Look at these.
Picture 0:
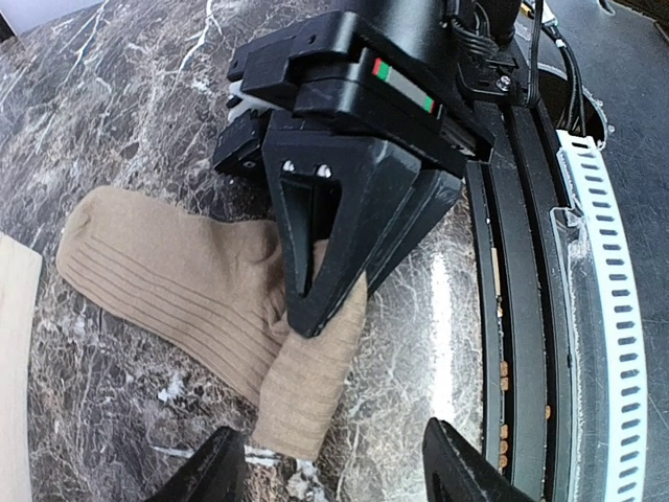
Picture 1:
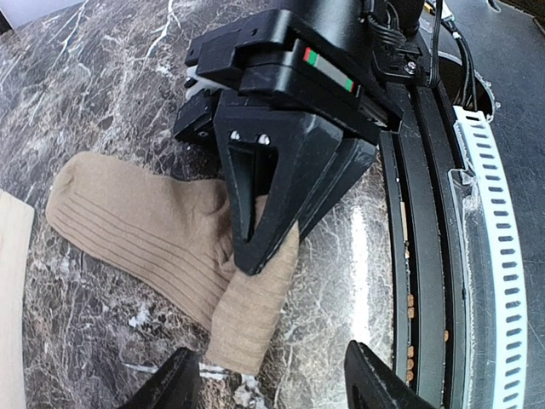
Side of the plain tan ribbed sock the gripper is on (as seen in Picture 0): right
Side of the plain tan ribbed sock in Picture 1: left.
